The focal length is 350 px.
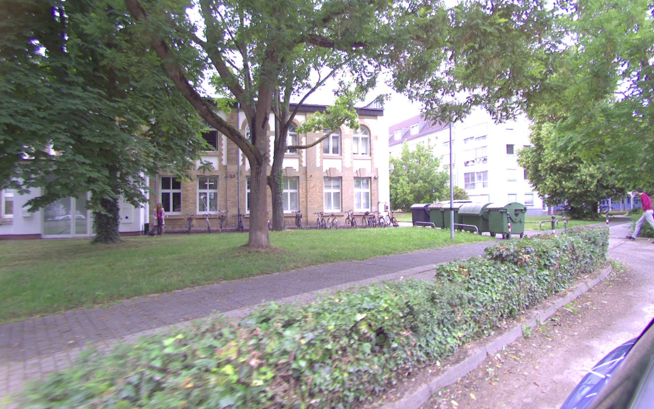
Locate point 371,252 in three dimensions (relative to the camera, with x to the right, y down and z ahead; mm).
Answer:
(1170, 1193, 9229)

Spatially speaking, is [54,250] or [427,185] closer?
[54,250]

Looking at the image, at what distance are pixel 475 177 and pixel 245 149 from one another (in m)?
45.2

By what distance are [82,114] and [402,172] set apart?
33.8 meters

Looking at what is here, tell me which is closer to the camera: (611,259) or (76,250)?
(611,259)

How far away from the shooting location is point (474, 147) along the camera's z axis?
47906 millimetres

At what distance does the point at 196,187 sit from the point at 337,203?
912 centimetres

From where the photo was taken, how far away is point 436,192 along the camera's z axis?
37540mm

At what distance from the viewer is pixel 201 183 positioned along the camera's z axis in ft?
78.1

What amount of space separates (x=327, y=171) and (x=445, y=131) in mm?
36144

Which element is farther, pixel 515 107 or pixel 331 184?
pixel 331 184

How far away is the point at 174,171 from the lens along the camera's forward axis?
1433cm

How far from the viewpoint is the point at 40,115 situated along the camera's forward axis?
8.94 metres

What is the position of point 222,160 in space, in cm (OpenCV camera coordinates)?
(-637, -259, 2110)

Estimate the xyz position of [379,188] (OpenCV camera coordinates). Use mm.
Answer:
(3588, -1066, 23822)

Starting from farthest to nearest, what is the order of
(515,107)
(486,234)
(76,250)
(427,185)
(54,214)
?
1. (427,185)
2. (54,214)
3. (486,234)
4. (76,250)
5. (515,107)

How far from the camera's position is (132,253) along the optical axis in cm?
928

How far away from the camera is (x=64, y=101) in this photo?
7918 millimetres

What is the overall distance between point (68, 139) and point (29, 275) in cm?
304

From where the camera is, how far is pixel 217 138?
2114 cm

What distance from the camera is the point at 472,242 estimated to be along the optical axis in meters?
12.0

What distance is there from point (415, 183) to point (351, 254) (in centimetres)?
3219

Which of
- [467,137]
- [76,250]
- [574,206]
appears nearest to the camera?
[76,250]
